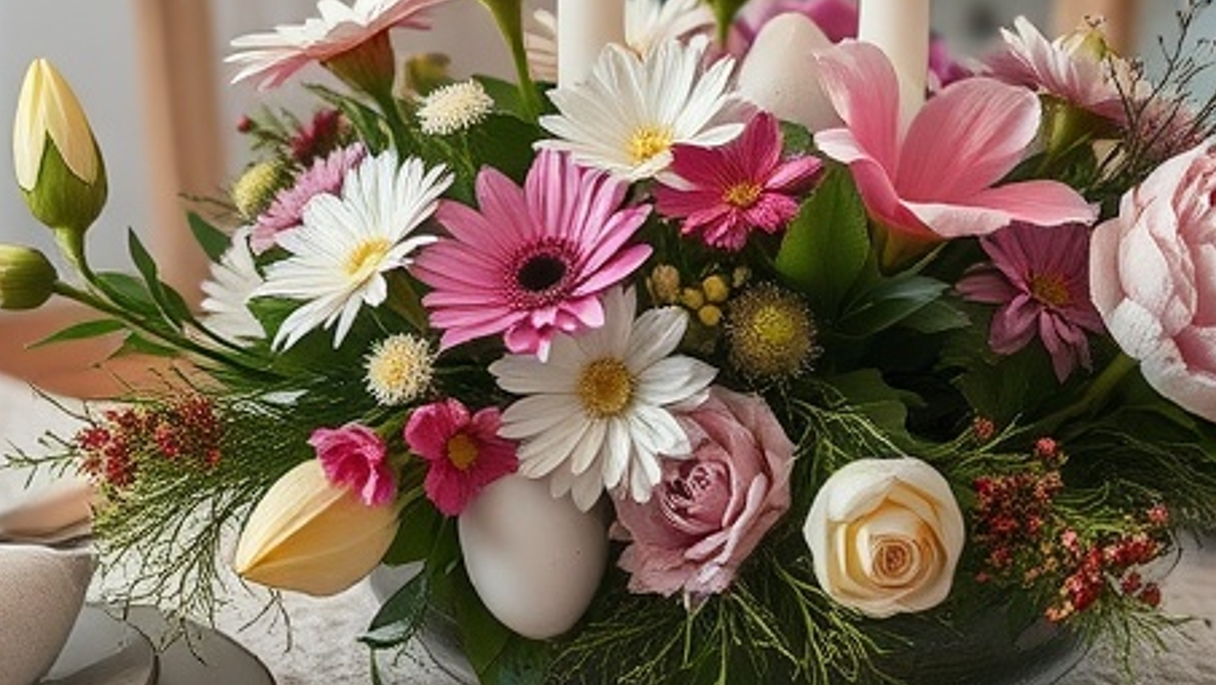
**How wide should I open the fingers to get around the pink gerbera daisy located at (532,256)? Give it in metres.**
0.07

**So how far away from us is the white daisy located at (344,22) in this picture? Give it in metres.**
1.34

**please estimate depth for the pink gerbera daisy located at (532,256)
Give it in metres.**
1.24

